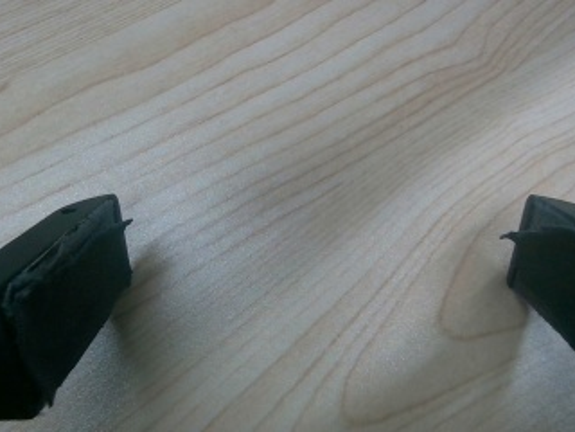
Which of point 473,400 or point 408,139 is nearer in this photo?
point 473,400

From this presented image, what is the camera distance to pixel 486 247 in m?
0.101

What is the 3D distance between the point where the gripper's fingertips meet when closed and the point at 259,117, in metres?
0.036

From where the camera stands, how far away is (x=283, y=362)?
0.297 feet

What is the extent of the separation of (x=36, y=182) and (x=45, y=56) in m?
0.044

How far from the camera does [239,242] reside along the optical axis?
101 millimetres

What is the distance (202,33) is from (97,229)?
0.081 metres

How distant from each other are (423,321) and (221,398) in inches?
1.99

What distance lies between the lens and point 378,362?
3.57 inches

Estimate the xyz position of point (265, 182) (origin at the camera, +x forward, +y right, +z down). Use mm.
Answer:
(107, -6, -9)

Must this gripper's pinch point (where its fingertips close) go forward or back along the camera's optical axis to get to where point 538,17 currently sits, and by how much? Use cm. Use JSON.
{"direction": "forward", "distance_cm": 1.9}

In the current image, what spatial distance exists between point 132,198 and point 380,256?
2.65 inches

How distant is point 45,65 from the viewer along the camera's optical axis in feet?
0.396

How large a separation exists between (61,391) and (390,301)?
79 millimetres

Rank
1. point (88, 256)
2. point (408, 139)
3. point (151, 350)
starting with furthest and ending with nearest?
point (408, 139) > point (151, 350) > point (88, 256)

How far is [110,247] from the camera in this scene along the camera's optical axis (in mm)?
78

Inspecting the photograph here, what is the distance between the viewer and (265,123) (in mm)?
114

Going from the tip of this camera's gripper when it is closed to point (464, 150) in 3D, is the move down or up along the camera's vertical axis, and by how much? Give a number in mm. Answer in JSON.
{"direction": "up", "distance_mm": 21}

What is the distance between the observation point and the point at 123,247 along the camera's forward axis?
0.083m

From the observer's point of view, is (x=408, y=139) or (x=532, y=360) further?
(x=408, y=139)

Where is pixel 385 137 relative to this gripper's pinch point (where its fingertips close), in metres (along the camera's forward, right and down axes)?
(0.001, 0.018, -0.025)

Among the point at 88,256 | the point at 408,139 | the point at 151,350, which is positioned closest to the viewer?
the point at 88,256

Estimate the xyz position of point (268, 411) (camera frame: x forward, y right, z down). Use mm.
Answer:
(87, -4, 43)

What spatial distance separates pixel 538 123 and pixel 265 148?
0.269 feet

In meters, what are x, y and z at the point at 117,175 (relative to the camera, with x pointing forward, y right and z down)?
(0.107, -0.047, -0.011)

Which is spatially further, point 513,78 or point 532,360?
point 513,78

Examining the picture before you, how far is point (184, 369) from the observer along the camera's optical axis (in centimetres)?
9.0
